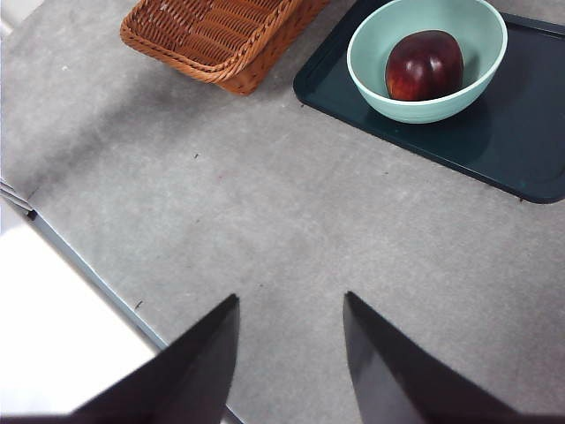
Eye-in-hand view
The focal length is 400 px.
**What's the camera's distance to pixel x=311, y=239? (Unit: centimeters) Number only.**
33.7

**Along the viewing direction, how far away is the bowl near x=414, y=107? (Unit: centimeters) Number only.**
29.7

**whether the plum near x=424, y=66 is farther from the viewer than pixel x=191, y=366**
yes

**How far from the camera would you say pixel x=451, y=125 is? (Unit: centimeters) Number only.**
34.2

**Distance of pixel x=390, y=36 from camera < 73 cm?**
yes

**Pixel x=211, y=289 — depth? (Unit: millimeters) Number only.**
346

